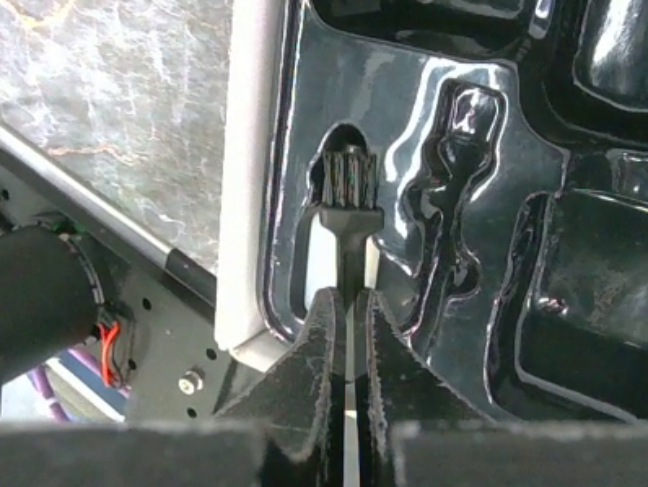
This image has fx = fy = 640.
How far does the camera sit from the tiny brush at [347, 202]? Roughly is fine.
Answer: 0.13 metres
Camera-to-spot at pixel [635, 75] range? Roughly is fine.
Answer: 0.14 metres
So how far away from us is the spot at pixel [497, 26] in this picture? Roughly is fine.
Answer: 0.16 metres
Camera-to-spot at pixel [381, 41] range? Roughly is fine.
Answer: 0.15 metres
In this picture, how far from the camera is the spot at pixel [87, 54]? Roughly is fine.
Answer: 0.28 metres
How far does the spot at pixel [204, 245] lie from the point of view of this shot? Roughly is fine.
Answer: 0.28 metres
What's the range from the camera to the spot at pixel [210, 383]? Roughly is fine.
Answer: 0.29 metres
